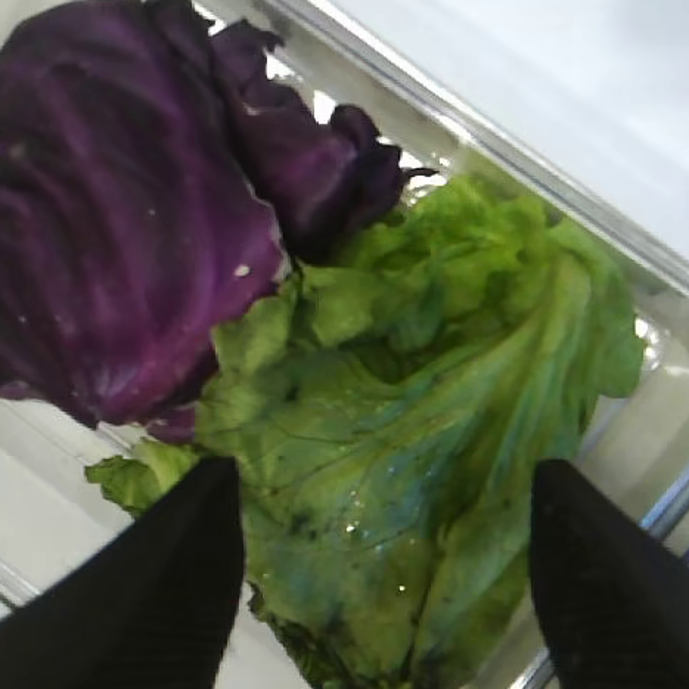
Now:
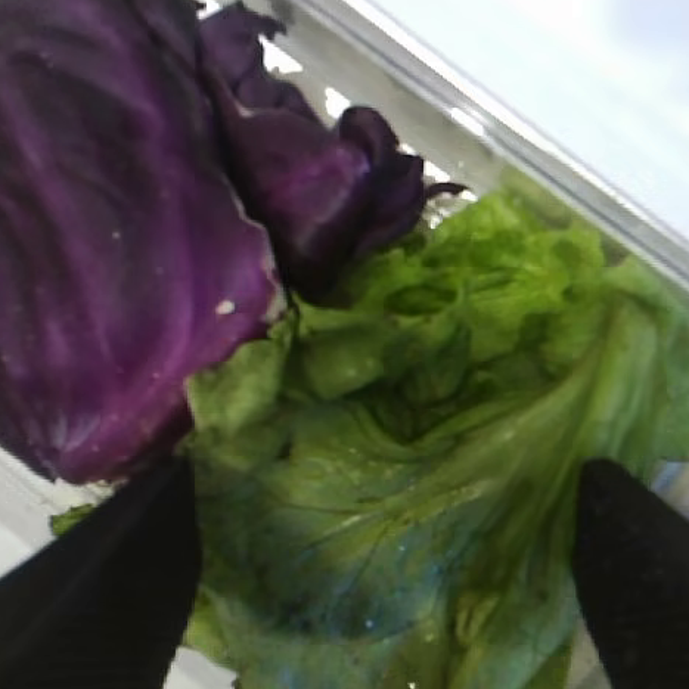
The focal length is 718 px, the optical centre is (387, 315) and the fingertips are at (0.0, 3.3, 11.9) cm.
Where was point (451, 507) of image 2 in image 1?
[430, 434]
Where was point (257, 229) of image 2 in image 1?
[265, 206]
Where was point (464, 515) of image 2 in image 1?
[441, 440]
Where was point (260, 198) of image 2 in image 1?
[267, 181]
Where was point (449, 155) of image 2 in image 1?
[422, 145]
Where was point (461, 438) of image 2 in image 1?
[437, 378]
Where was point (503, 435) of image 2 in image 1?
[471, 374]
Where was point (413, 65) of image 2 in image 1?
[391, 70]
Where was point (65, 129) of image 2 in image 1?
[105, 126]
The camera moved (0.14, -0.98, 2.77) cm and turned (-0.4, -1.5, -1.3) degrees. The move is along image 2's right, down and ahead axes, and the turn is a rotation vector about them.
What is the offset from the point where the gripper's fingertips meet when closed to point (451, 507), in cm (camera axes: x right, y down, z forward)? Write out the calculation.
In image 1: (430, 434)
Lens distortion: small
With the camera's turn undone = (430, 434) rotated by (0.4, 1.5, 1.3) degrees = (446, 430)
Parallax in y = 430 - 507 = -77 px
Pixels from centre = 430 - 315 = 115 px
Depth = (focal length × move down - pixels from centre × move ahead) / parallax = (718 × (-0.98) - 115 × 2.77) / (-77) = (-703.64 - 318.55) / (-77) = -1022.19 / (-77) = 13.3 cm
Right of the camera = (x - centre x) × depth / focal length = (451 - 387) × 13.3 / 718 = 1.2 cm
Down from the camera = (y - centre y) × depth / focal length = (507 - 315) × 13.3 / 718 = 3.6 cm
Offset = (right, down, depth) - fingertips = (1.2, 3.6, 13.3) - (0.0, 3.3, 11.9) = (1.2, 0.3, 1.4) cm
Between the fingers? maybe
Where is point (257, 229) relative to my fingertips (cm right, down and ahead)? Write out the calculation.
In image 1: (265, 206)
Lens distortion: small
With the camera's turn undone = (265, 206) rotated by (0.4, 1.5, 1.3) degrees = (287, 199)
Parallax in x = 287 - 257 = 30 px
Pixels from centre = 287 - 387 = -100 px
Depth = (focal length × move right - pixels from centre × move ahead) / parallax = (718 × 0.14 - (-100) × 2.77) / 30 = (100.52 - (-277)) / 30 = 377.52 / 30 = 12.6 cm
Right of the camera = (x - centre x) × depth / focal length = (257 - 387) × 12.6 / 718 = -2.3 cm
Down from the camera = (y - centre y) × depth / focal length = (229 - 315) × 12.6 / 718 = -1.5 cm
Offset = (right, down, depth) - fingertips = (-2.3, -1.5, 12.6) - (0.0, 3.3, 11.9) = (-2.3, -4.8, 0.7) cm
Between the fingers? no
